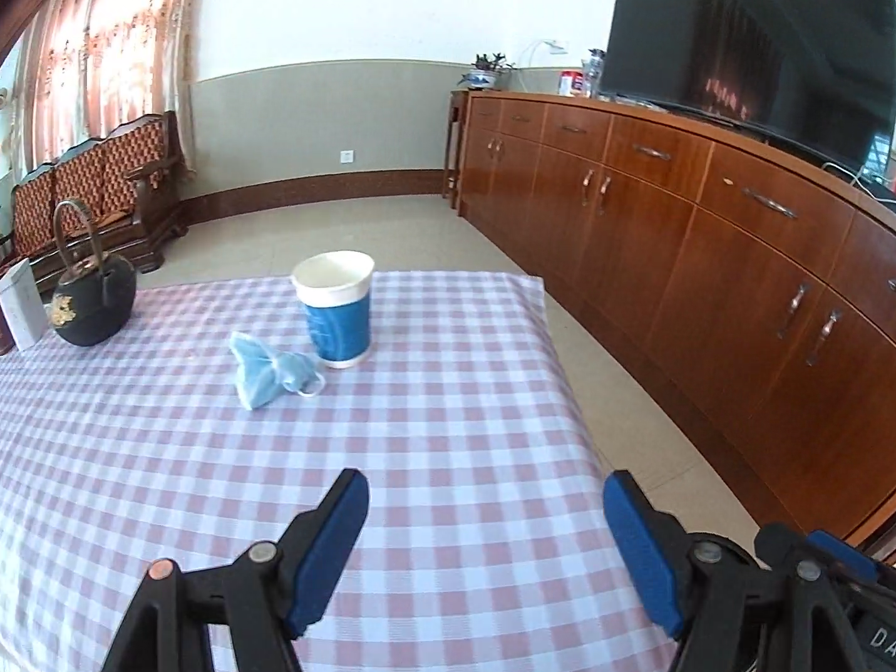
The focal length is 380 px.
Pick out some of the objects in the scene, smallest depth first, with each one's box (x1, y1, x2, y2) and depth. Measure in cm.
- blue face mask: [229, 332, 326, 411]; 25.9 cm
- blue and white paper cup: [291, 251, 374, 368]; 26.4 cm
- wooden cabinet: [646, 209, 824, 442]; 73.4 cm
- wooden cabinet: [577, 168, 693, 347]; 95.7 cm
- wooden cabinet: [525, 147, 602, 311]; 120.8 cm
- clear bottle: [582, 49, 606, 98]; 123.7 cm
- wooden cabinet: [485, 135, 539, 267]; 145.3 cm
- wooden cabinet: [459, 123, 497, 232]; 178.3 cm
- potted plant: [458, 53, 511, 90]; 181.0 cm

